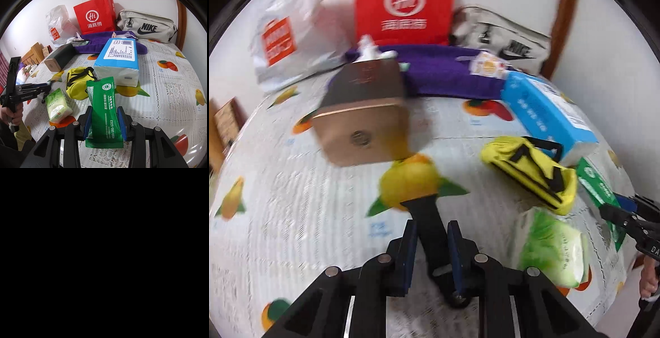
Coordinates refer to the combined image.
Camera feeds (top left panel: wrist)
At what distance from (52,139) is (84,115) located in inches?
1.96

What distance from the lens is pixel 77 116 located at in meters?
0.15

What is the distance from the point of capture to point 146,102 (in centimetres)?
14.3

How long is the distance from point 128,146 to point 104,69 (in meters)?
0.14

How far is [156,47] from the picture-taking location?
277 millimetres

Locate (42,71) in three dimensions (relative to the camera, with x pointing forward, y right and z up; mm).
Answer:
(309, -318, 80)

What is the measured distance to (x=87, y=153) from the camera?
0.327 feet

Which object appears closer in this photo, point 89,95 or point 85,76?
point 89,95

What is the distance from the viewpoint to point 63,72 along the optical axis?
258 millimetres

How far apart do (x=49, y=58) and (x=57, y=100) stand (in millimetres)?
191

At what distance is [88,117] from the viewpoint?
0.291 feet

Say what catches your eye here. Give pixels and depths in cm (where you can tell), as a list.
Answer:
- fruit-print tablecloth (168, 90): 14.5 cm
- white Miniso bag (58, 28): 33.9 cm
- purple towel (103, 44)
- grey Nike bag (146, 26): 28.2 cm
- red paper bag (95, 17)
- yellow pouch (79, 84): 15.3 cm

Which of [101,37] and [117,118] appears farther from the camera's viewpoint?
[101,37]

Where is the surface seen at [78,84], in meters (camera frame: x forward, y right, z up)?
(0.152, -0.054, 0.007)

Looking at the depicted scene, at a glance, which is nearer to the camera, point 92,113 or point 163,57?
point 92,113

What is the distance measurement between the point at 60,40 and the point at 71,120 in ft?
1.79

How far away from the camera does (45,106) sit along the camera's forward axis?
7.01 inches

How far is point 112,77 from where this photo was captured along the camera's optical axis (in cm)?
15.0
